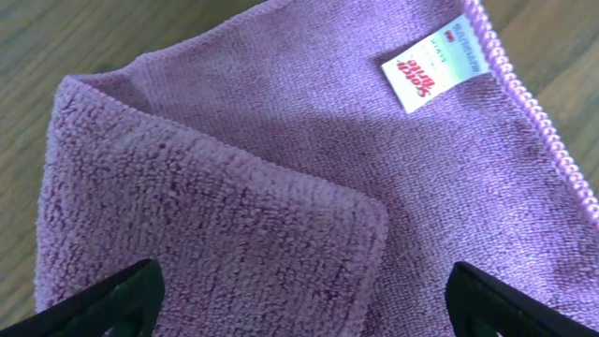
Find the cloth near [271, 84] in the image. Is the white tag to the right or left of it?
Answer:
right
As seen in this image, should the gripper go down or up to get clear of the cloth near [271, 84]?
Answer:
down
